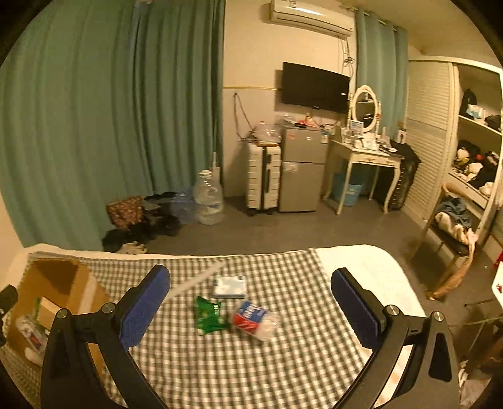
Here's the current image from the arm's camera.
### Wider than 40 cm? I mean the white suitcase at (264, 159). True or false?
False

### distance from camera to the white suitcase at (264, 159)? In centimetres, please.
From the lens, the white suitcase at (264, 159) is about 148.7 cm away.

